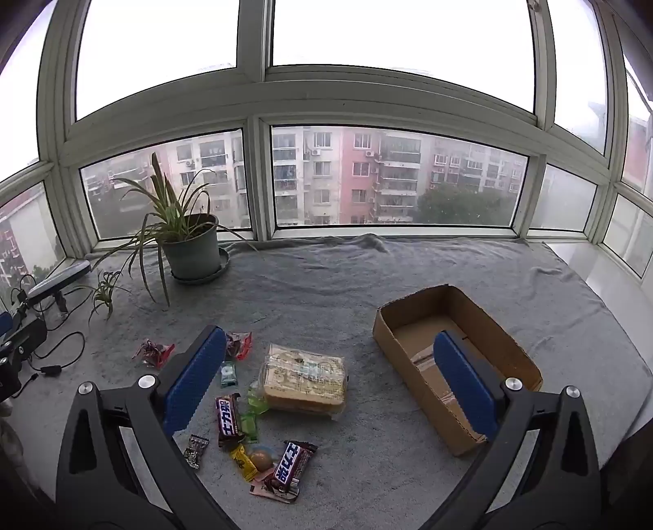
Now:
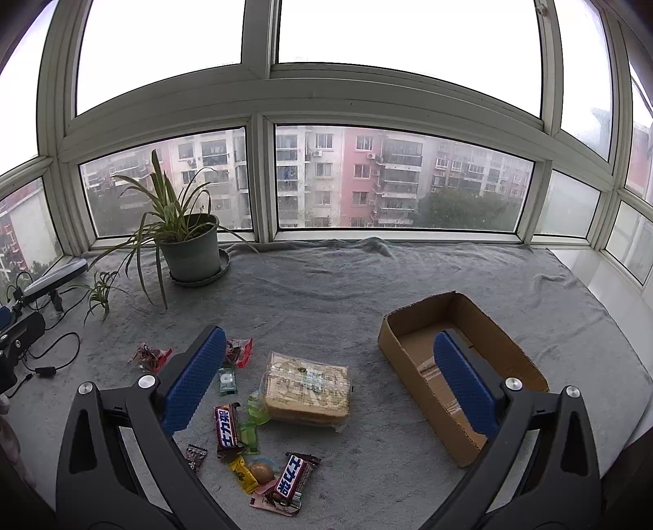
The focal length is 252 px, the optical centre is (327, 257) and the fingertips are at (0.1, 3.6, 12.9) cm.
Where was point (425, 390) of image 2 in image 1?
[419, 380]
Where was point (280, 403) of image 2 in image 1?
[278, 391]
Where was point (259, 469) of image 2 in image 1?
[259, 456]
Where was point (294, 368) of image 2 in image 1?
[291, 359]
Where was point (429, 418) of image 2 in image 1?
[423, 407]
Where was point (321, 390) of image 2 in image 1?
[317, 380]
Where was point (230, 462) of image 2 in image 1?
[231, 450]
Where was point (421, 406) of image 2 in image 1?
[415, 396]
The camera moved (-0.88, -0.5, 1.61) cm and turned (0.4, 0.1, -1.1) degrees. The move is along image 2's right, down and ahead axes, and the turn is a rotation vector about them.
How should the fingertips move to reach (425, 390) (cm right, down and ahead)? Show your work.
Same point in image 1: (419, 380)
Lens distortion: too large to triangulate
Depth by eye ≈ 26.4 cm
Right of the camera ≈ 12.1 cm
Down from the camera ≈ 16.5 cm
From the fingertips = (right, down, depth) - fingertips = (12.1, 16.5, 26.4) - (0.1, 3.6, 12.9) = (12.0, 12.9, 13.5) cm
Is that point where the fingertips would close? no
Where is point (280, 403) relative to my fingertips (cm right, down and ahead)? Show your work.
Same point in image 1: (278, 391)
Lens distortion: too large to triangulate
Depth by eye ≈ 24.8 cm
Right of the camera ≈ -5.4 cm
Down from the camera ≈ 16.5 cm
From the fingertips = (right, down, depth) - fingertips = (-5.4, 16.5, 24.8) - (0.1, 3.6, 12.9) = (-5.5, 12.9, 11.9) cm
Is that point where the fingertips would close? no
